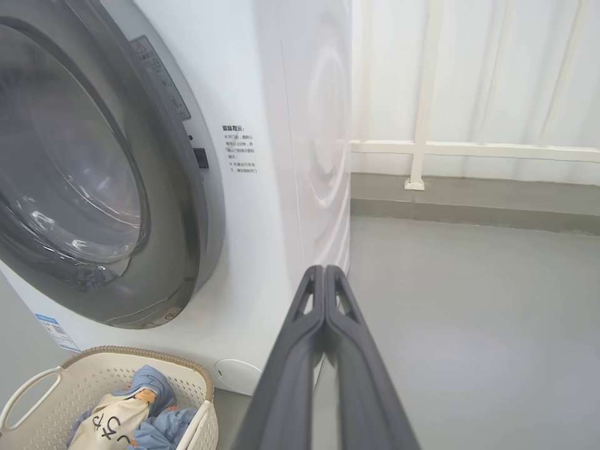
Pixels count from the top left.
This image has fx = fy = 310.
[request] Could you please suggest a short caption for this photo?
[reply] Gripper facing a front-loading washer
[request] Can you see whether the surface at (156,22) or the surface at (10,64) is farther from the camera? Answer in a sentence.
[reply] Between the surface at (156,22) and the surface at (10,64), the object deeper in the scene is the surface at (10,64).
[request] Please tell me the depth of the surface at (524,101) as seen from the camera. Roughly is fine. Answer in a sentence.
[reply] The camera is separated from the surface at (524,101) by 1010mm.
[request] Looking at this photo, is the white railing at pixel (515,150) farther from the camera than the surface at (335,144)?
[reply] yes
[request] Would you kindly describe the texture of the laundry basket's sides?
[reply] The basket's sides are dotted with many small holes.
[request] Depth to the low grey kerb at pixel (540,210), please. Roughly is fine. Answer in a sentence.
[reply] The low grey kerb at pixel (540,210) sits 988mm from the camera.
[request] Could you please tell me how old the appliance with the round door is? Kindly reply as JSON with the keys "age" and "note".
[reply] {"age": null, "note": "The appliance's age can't be told from the photo."}
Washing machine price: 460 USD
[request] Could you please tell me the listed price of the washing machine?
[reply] The washing machine's listed price is 460 USD.
